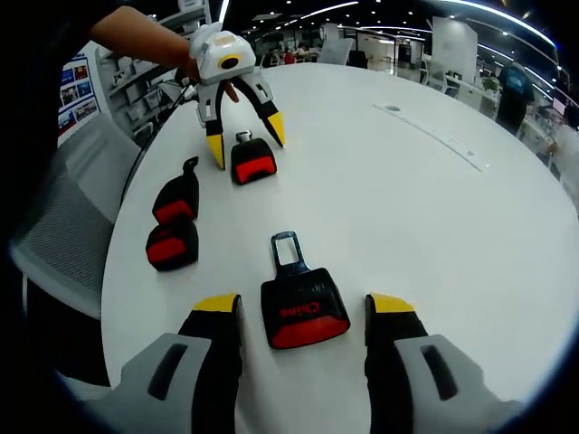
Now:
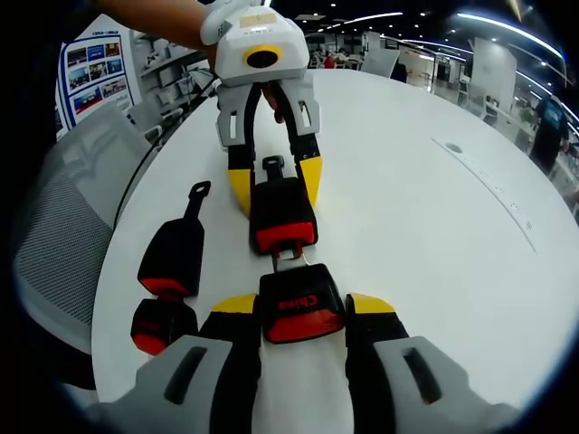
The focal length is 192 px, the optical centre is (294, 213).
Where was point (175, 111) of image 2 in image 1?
[145, 126]
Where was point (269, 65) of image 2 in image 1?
[233, 66]
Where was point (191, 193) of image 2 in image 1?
[184, 166]
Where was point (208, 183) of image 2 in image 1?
[196, 157]
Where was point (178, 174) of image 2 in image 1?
[169, 160]
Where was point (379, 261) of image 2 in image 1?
[320, 174]
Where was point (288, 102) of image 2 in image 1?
[249, 87]
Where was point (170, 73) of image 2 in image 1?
[136, 90]
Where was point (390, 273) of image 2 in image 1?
[329, 179]
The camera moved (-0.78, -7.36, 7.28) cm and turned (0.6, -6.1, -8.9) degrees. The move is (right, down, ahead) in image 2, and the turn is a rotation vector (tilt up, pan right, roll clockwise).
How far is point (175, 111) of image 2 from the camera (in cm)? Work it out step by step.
Same point in image 1: (145, 126)
Lens distortion: too large to triangulate
Estimated depth: about 169.6 cm
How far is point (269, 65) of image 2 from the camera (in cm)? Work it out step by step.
Same point in image 1: (233, 66)
Lens distortion: too large to triangulate
Estimated depth: about 11.9 cm
